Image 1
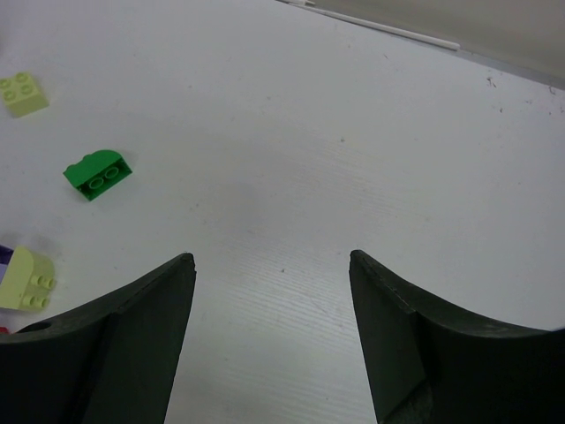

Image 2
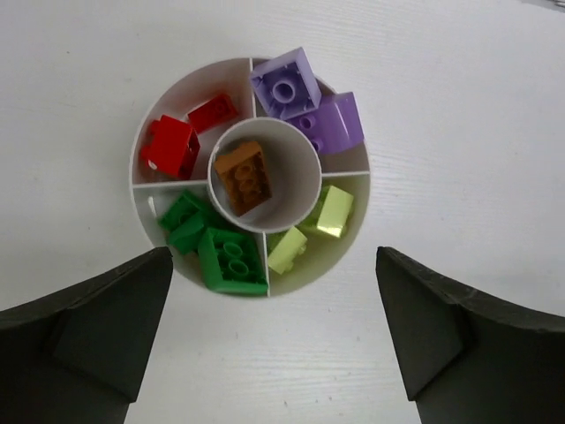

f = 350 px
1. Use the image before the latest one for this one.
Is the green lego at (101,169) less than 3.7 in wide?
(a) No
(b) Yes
b
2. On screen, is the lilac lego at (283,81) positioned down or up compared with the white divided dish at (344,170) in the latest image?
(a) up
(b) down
a
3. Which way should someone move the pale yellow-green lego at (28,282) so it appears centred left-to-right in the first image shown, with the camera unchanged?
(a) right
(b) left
a
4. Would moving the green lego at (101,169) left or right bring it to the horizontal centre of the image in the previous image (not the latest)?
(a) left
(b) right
b
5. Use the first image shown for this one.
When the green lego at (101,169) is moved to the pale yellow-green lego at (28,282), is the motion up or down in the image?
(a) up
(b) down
b
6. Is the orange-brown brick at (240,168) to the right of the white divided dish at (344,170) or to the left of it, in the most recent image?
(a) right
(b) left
b
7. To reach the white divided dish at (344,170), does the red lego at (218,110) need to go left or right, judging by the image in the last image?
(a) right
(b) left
a
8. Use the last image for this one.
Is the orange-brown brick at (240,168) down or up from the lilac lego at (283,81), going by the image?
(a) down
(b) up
a
